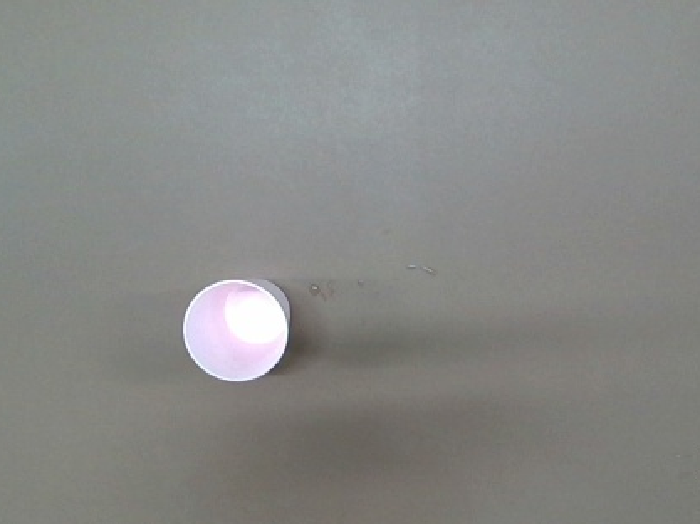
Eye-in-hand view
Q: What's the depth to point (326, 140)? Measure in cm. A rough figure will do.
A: Depth: 54 cm.
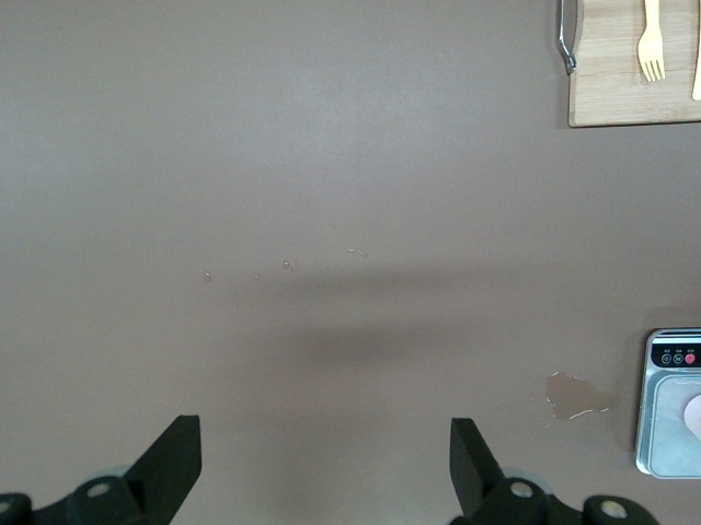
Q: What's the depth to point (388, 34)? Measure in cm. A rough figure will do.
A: Depth: 49 cm.
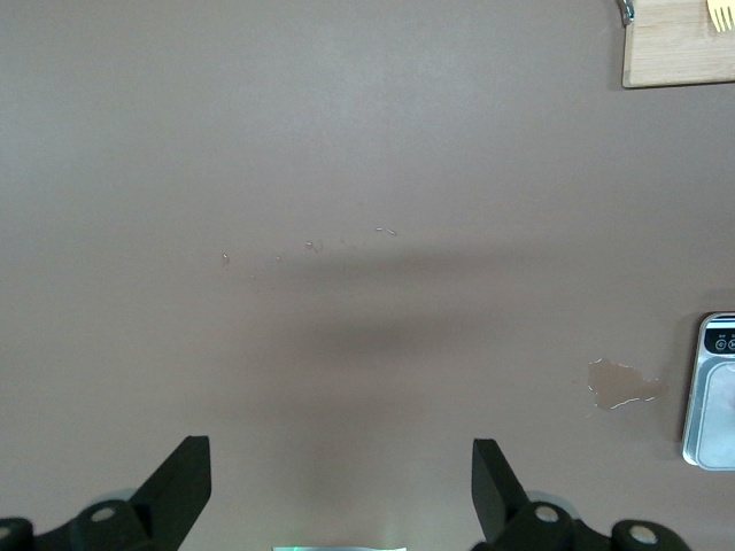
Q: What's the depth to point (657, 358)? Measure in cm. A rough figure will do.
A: Depth: 55 cm.
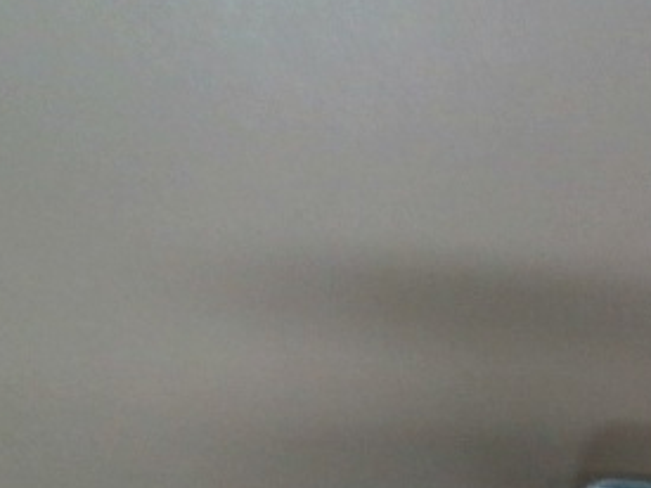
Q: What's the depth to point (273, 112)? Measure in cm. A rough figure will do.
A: Depth: 43 cm.
